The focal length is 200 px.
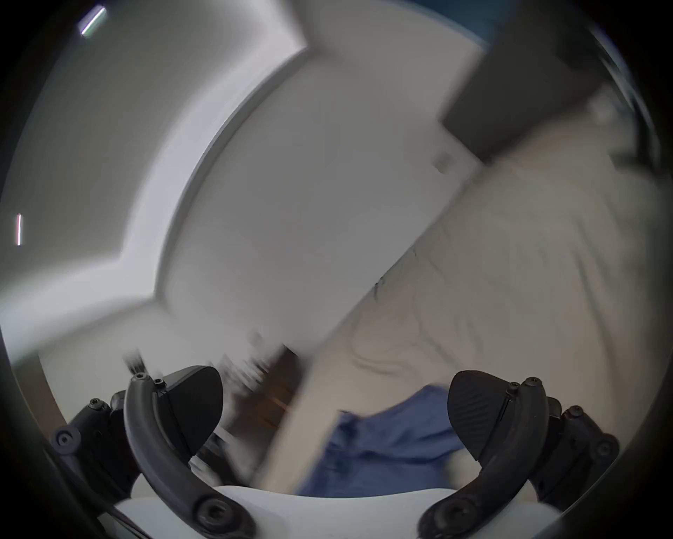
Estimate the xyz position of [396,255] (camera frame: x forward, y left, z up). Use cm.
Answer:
(139.8, -43.4, 10.8)

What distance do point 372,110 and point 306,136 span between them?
566 millimetres

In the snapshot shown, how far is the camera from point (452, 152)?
1.176 m

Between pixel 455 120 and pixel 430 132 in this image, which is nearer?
pixel 455 120

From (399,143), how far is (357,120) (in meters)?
0.378

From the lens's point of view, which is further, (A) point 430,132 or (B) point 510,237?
(A) point 430,132

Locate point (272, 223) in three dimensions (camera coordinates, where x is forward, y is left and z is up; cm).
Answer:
(150.6, 51.4, 37.5)

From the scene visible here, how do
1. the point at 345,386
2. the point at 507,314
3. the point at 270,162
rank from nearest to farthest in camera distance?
the point at 507,314 < the point at 345,386 < the point at 270,162

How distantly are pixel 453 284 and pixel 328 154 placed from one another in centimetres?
129.2

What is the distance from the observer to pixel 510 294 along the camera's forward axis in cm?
28.7

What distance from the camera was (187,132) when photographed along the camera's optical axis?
4.398 feet

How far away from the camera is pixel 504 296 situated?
299 millimetres

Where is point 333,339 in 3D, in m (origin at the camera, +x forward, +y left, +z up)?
(1.345, 0.026, -0.480)

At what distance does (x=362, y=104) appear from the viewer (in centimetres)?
120.8

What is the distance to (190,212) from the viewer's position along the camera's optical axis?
162.7 centimetres

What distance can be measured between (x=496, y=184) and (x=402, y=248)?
2.634 feet

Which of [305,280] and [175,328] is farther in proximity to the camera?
[175,328]

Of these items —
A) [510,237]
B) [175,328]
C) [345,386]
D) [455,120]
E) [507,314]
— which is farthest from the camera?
[175,328]

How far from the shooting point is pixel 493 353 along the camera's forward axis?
24.3cm

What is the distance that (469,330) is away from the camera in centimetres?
33.7

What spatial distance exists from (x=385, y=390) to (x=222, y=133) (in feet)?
6.945

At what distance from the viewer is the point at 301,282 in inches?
61.19

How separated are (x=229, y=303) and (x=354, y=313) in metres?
1.214
